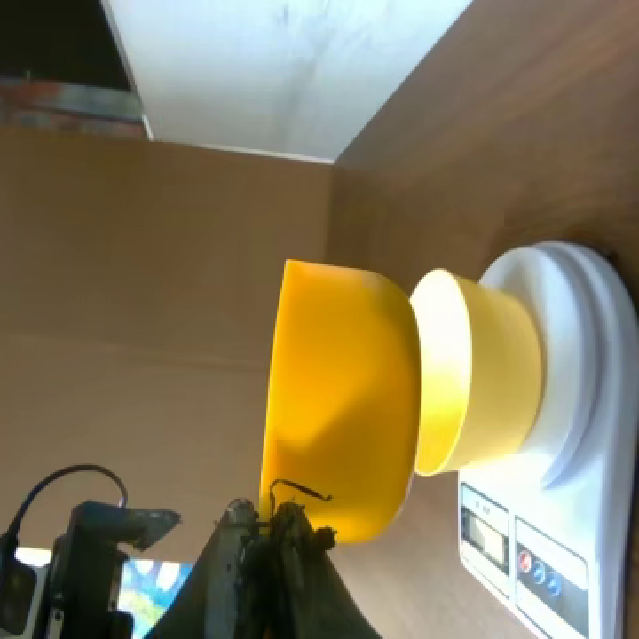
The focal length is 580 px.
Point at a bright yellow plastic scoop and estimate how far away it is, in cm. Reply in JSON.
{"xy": [341, 423], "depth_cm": 10.7}
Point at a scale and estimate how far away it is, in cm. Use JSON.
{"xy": [544, 497], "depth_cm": 31.2}
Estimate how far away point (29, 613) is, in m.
0.397
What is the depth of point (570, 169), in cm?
36.1
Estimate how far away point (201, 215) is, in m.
1.115
